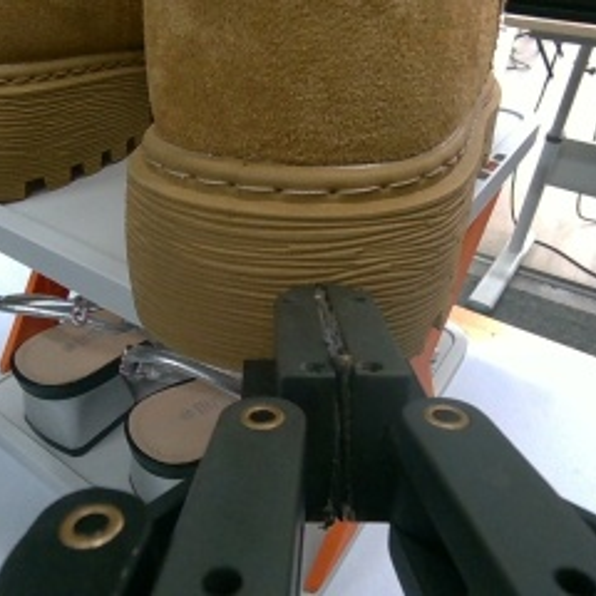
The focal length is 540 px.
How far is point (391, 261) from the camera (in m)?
0.115
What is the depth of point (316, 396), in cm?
7.7
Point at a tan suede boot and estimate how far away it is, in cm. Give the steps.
Location: (306, 157)
Endpoints: (130, 183), (470, 183)
Apparent size = 470 − 130 = 340 px
Actual size ≈ 8.5 cm
Distance = focal length × actual size ÷ apparent size = 540 × 8.5 ÷ 340 = 13.5 cm
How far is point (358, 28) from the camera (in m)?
0.111
